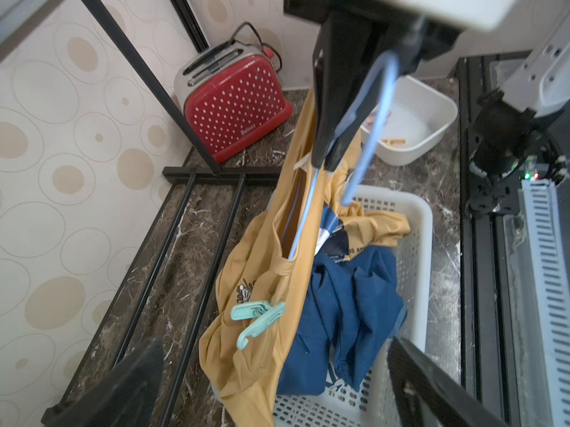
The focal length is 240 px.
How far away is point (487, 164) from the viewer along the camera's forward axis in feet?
1.452

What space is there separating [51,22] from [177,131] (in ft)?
1.110

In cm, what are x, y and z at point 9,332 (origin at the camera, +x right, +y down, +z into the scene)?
(-52.6, 21.3, 43.7)

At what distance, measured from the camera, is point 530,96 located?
0.330 metres

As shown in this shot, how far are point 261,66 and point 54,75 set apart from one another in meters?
0.418

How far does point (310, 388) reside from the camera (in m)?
0.322

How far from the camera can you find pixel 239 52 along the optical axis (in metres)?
0.559

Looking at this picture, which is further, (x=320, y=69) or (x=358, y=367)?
(x=358, y=367)

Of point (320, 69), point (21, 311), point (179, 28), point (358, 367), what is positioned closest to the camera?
point (320, 69)

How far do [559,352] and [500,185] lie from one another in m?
0.247

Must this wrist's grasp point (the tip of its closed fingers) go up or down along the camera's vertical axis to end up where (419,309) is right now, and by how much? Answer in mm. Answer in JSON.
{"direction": "down", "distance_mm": 65}

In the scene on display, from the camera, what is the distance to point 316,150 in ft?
0.520

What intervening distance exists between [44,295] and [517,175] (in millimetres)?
949

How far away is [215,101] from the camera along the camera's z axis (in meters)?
0.556

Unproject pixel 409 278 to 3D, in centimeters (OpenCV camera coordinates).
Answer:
(18.2, 8.9, 35.7)

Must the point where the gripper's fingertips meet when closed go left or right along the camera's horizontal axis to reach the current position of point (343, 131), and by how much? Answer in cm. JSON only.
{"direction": "right", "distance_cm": 3.9}

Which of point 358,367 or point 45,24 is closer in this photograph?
point 358,367

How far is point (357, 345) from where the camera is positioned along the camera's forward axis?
29.0 cm

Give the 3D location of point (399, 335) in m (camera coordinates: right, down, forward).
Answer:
(0.159, 0.159, 0.340)

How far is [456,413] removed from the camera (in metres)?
0.063

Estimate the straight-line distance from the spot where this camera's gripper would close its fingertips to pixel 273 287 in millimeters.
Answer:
126

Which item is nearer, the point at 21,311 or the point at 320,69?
the point at 320,69

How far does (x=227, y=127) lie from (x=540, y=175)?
64.8 centimetres

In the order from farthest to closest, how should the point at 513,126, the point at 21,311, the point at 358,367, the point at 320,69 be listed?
the point at 21,311, the point at 513,126, the point at 358,367, the point at 320,69

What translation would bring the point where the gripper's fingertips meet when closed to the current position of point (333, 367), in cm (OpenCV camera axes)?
(6.9, 14.7, 23.5)

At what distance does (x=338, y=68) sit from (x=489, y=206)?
1.487 feet

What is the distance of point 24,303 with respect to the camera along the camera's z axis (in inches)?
17.78
